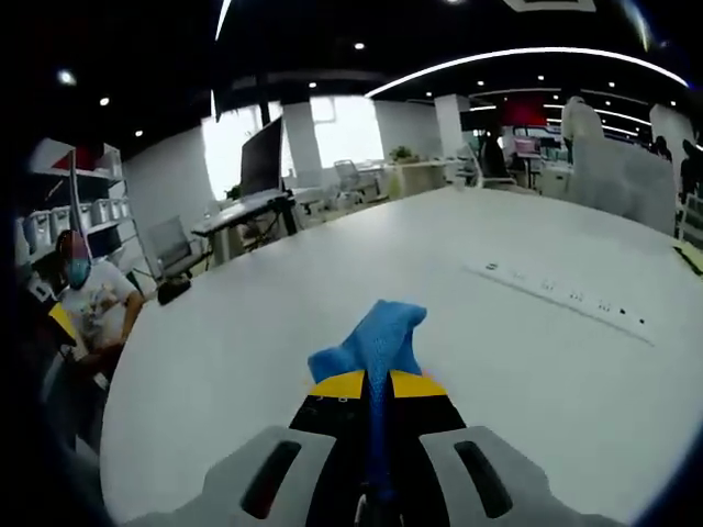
* **camera depth of the blue cleaning cloth:** 0.13 metres
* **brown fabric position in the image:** not in view
